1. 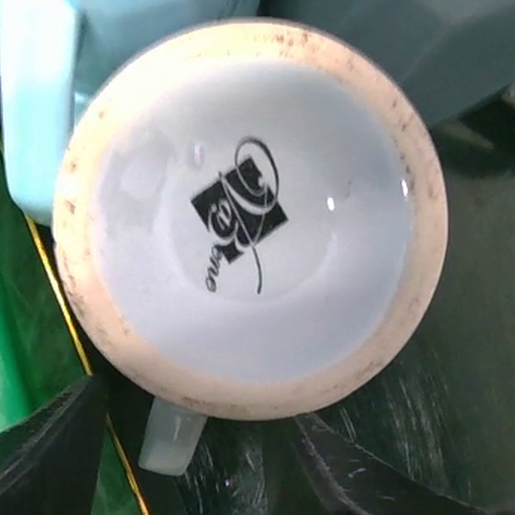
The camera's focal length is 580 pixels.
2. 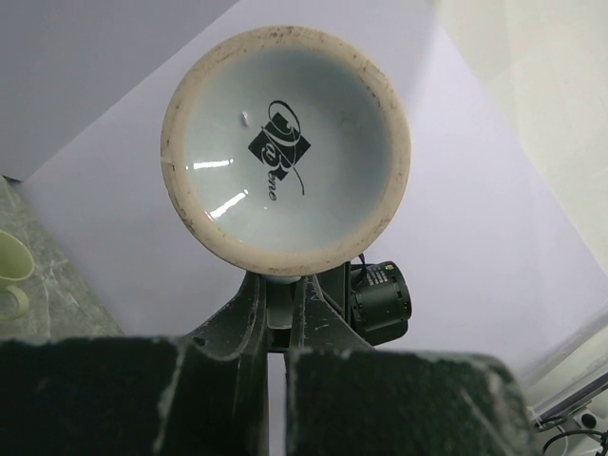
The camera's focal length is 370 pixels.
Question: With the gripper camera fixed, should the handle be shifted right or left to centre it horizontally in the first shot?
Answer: right

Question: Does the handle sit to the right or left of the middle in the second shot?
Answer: left

